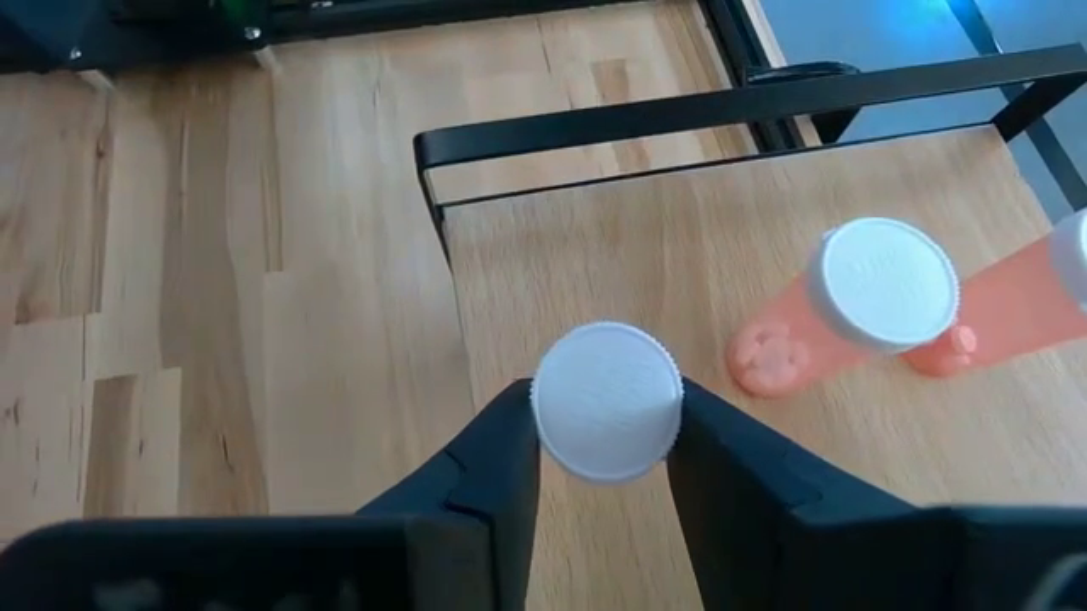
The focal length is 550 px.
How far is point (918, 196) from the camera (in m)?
0.180
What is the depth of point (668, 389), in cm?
9.3
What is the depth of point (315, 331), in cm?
30.5
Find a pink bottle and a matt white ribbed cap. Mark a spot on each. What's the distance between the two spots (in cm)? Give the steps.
Pink bottle: at (870, 304), depth ≈ 10.1 cm
Matt white ribbed cap: at (605, 382), depth ≈ 9.3 cm
Gap across the image ≈ 5.1 cm
Depth gap = 10.1 - 9.3 = 0.8 cm
Distance = √(gap across the image² + depth gap²) = √(5.1² + 0.8²) = 5.2 cm
